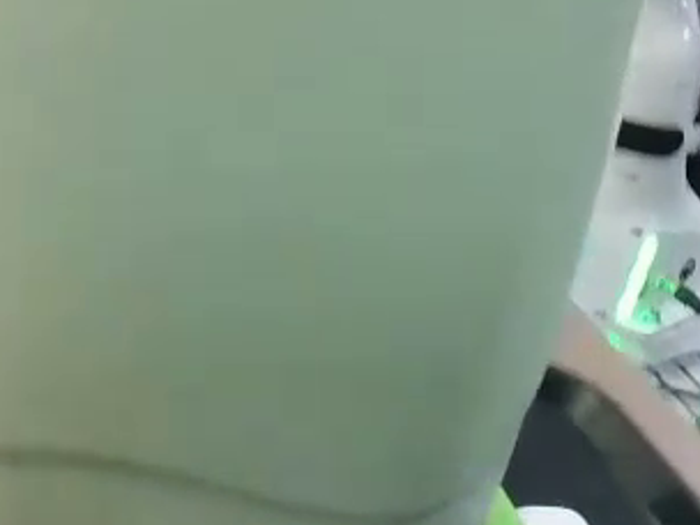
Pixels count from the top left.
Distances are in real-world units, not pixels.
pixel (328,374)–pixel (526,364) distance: 2.5 cm.
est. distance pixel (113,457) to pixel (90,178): 2.8 cm.
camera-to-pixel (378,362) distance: 7.1 cm.
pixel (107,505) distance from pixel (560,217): 5.0 cm.
